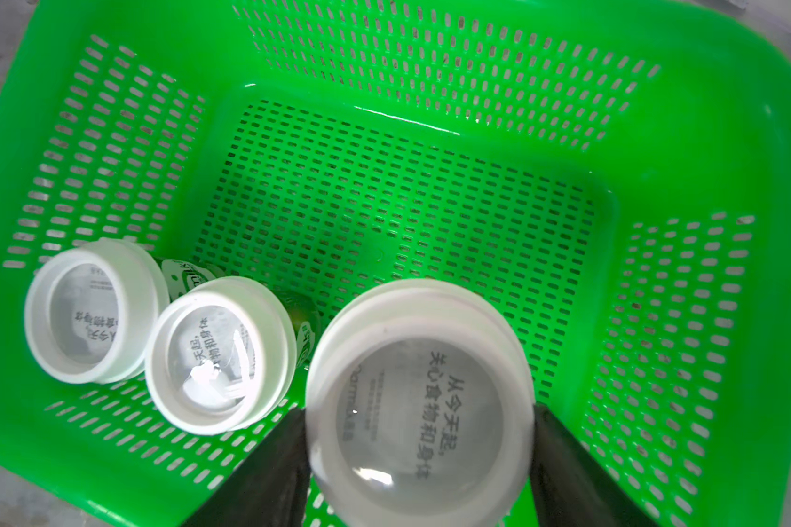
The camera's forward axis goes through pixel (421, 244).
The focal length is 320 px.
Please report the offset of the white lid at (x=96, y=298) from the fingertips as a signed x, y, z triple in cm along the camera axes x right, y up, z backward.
(-17.4, 2.3, -7.4)
